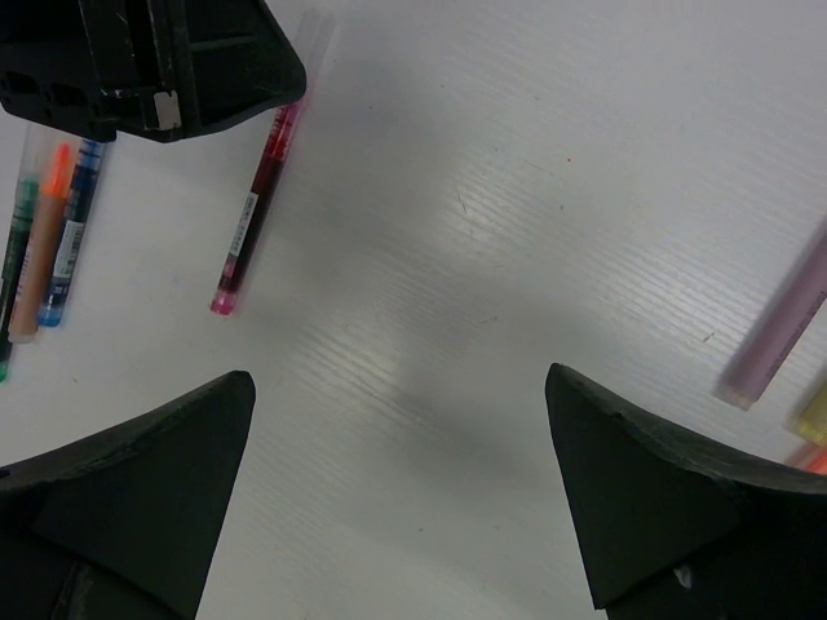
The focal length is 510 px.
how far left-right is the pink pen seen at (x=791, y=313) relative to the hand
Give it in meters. 0.144 m to the right
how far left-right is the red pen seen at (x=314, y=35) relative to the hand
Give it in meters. 0.039 m to the left
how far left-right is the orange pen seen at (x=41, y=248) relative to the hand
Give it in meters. 0.185 m to the left
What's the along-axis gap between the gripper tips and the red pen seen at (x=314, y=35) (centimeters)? 15.9 cm
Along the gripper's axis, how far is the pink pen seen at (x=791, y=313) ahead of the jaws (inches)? 1.5 in
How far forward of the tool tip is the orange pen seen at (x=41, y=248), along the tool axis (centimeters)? 11.0 cm
